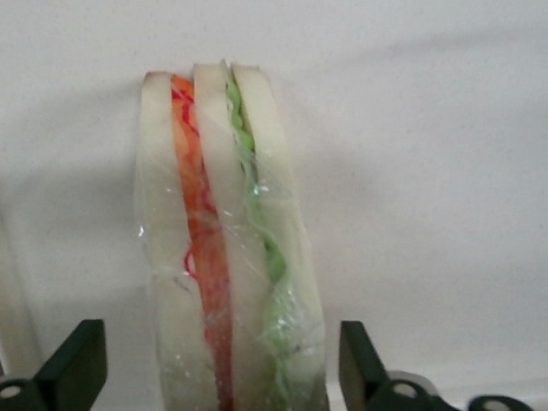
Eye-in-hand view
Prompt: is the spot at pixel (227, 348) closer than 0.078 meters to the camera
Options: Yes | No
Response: No

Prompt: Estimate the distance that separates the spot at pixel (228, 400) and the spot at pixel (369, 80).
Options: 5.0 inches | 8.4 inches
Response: 5.0 inches

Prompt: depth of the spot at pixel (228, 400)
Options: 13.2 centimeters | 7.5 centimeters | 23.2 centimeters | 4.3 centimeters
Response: 13.2 centimeters

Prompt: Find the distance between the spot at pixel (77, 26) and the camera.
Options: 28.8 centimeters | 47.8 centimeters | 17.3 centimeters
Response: 17.3 centimeters

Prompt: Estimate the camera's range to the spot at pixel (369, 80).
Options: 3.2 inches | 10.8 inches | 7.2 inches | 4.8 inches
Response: 7.2 inches

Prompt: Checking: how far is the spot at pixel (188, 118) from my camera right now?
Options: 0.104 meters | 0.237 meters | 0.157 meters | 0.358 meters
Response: 0.157 meters

